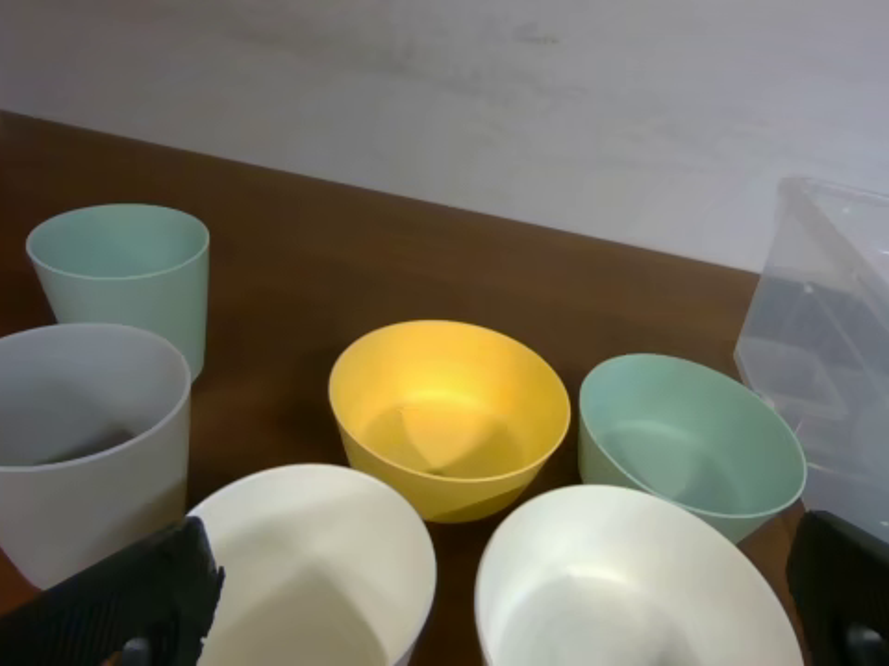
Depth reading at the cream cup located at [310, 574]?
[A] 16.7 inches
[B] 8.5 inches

B

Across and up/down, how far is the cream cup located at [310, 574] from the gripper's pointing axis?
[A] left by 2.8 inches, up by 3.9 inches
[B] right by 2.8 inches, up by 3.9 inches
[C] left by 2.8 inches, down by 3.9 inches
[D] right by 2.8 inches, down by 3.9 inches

C

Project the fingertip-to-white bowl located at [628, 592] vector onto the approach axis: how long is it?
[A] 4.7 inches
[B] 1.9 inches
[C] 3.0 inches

A

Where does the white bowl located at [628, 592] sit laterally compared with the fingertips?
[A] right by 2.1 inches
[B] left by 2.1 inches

A

